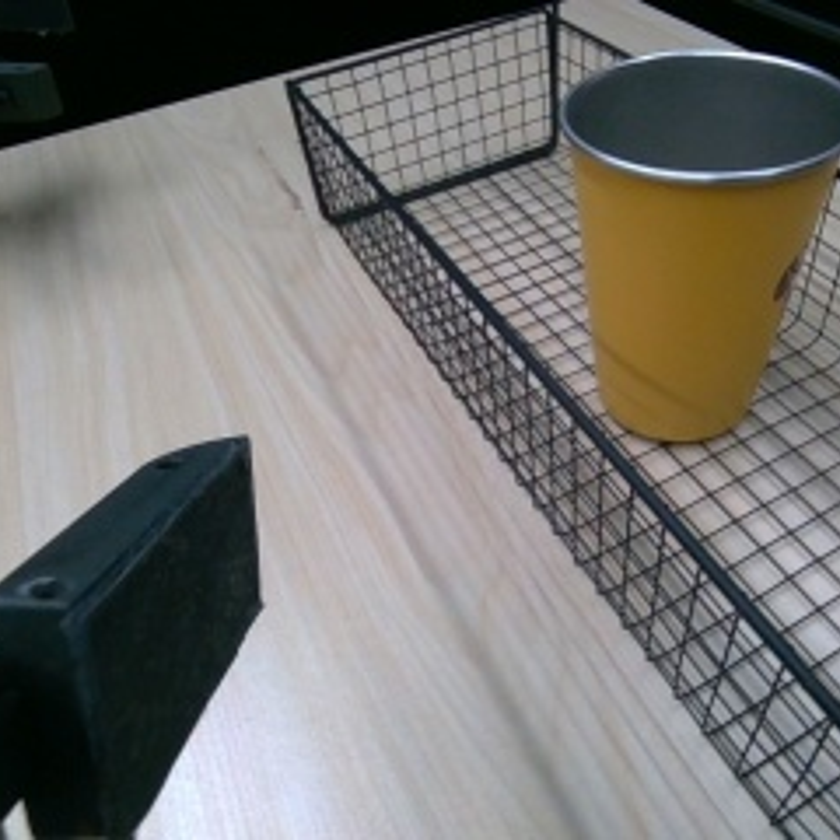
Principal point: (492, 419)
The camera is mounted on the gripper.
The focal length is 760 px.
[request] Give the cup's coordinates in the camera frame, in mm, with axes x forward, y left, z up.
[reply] [210, -57, 48]
